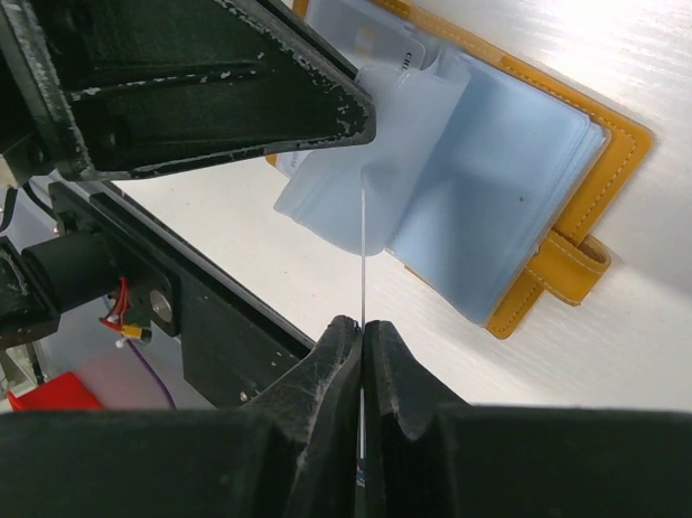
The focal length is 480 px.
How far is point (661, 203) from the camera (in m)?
0.16
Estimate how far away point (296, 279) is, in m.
0.30
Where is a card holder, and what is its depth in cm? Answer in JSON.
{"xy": [463, 235], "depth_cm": 20.1}
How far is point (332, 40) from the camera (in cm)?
21.6
